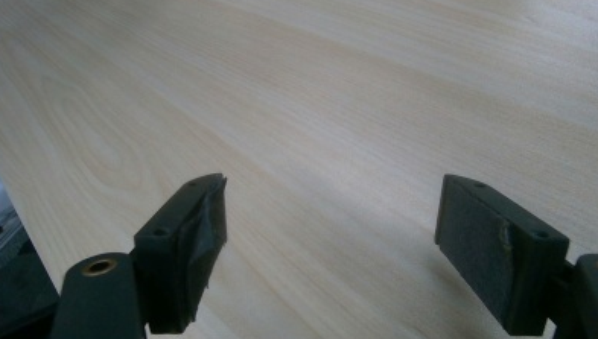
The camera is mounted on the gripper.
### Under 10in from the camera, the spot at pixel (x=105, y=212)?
yes

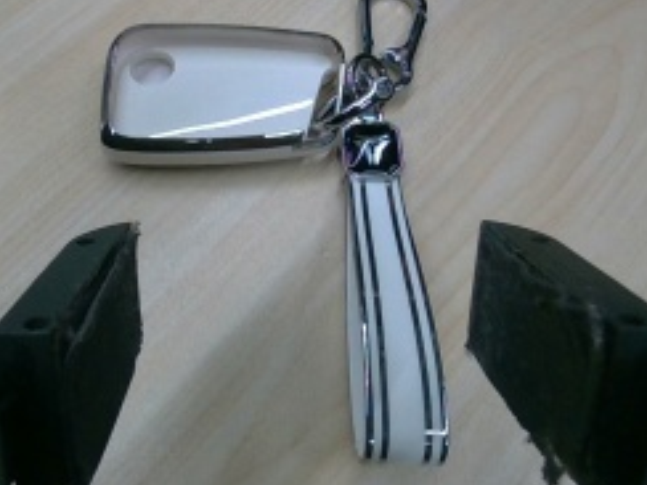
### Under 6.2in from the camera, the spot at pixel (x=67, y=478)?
yes

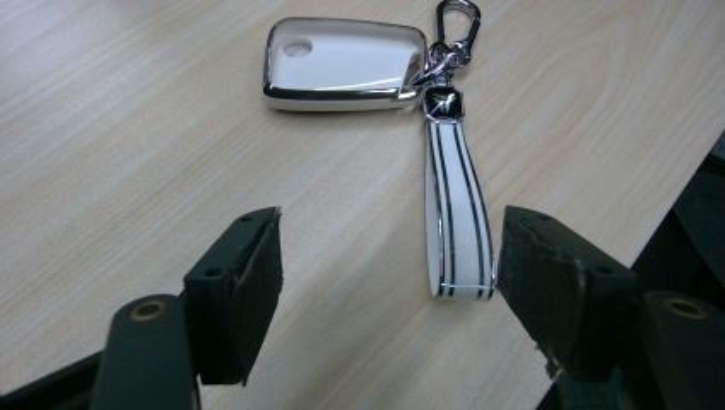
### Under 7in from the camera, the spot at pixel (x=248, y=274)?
yes

